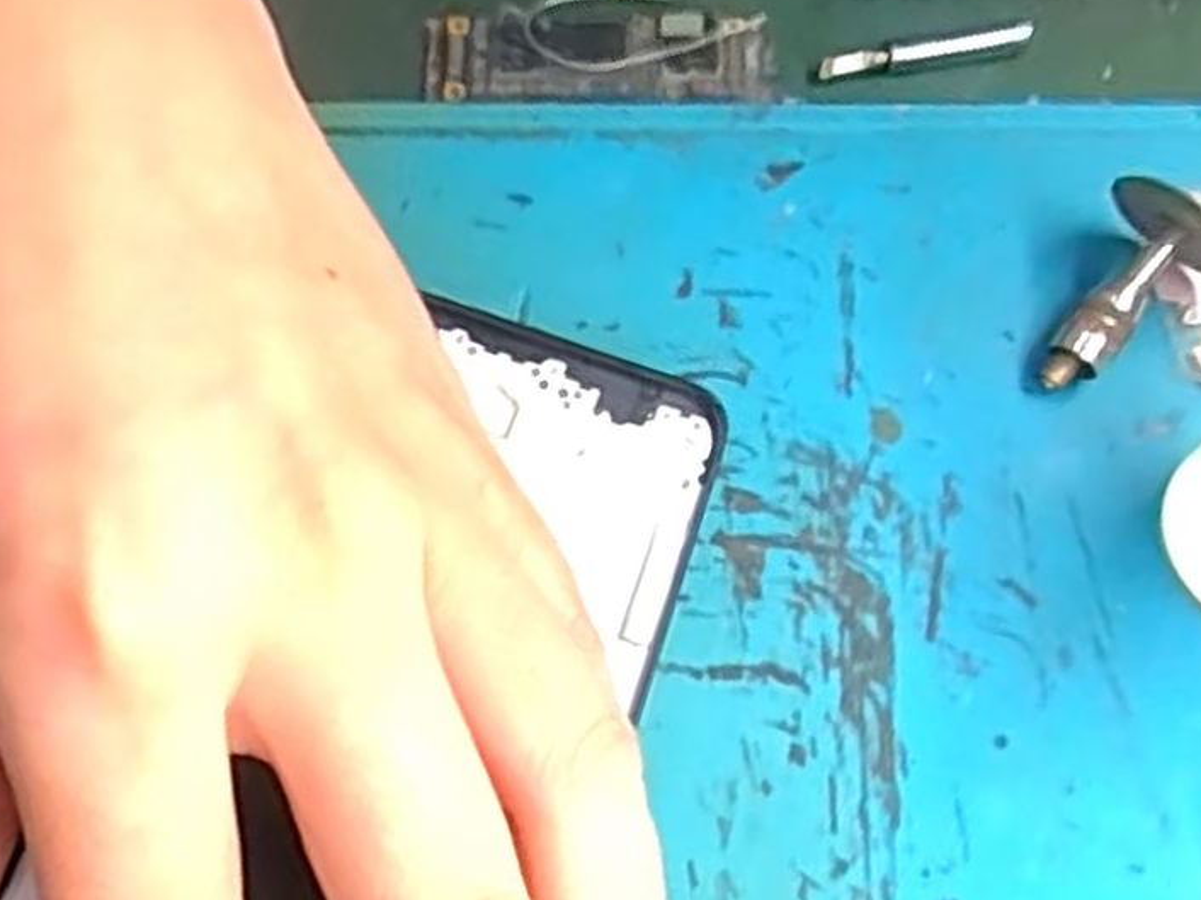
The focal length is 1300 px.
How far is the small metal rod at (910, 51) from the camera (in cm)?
23.6
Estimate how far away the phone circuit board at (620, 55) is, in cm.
23.5
